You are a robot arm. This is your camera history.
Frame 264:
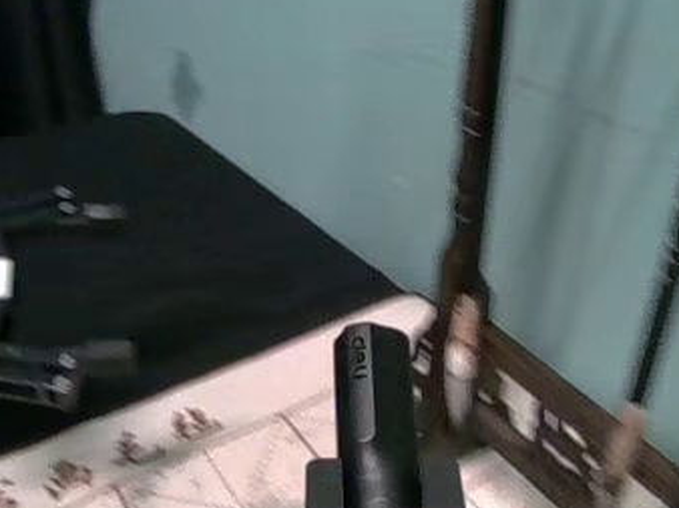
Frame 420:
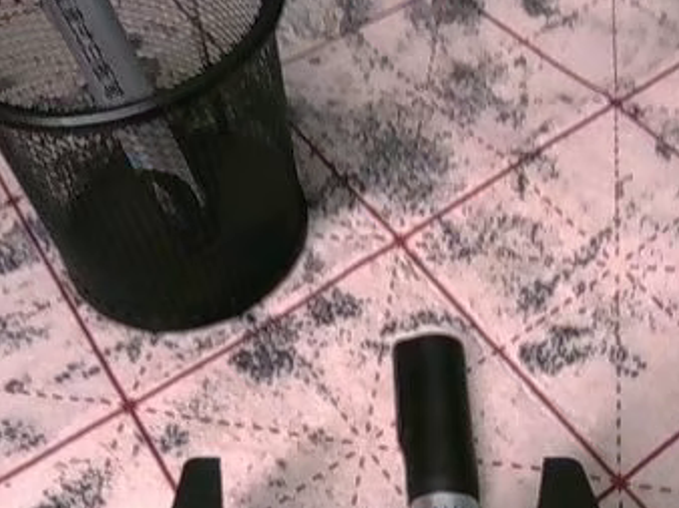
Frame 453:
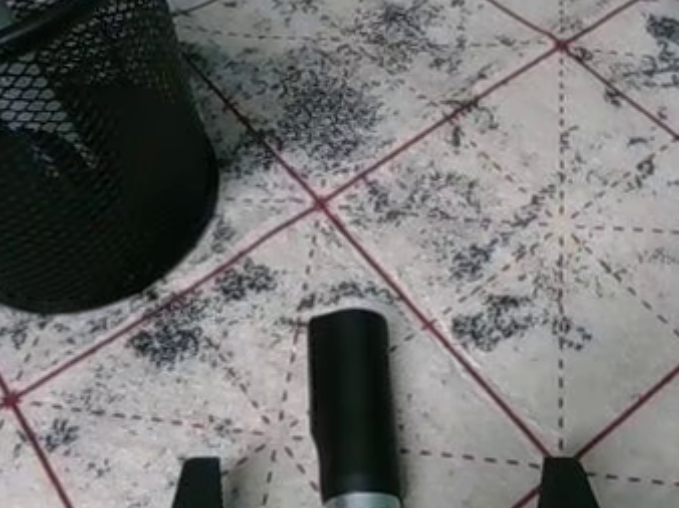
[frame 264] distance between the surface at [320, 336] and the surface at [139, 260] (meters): 0.149
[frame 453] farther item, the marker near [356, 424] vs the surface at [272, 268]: surface at [272, 268]
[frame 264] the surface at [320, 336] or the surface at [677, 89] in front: surface at [677, 89]
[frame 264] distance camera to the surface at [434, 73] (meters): 0.469
